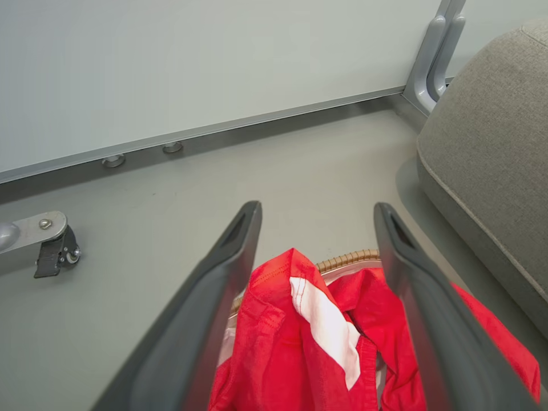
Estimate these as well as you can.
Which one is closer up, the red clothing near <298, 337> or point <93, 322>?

The nearer one is the red clothing near <298, 337>.

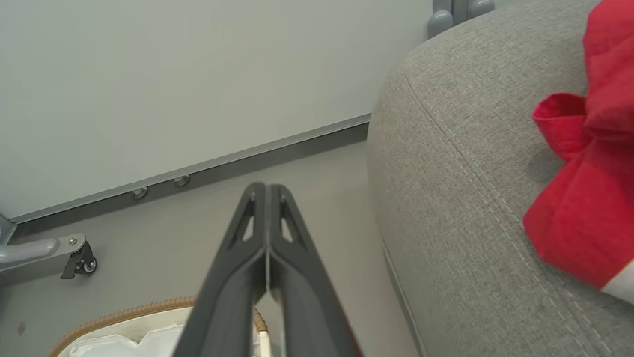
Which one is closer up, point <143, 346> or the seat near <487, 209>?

The nearer one is the seat near <487, 209>.

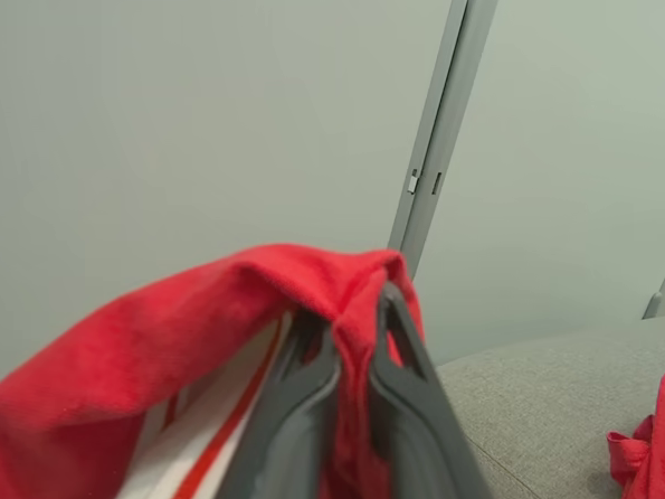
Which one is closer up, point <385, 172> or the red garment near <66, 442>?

The nearer one is the red garment near <66, 442>.

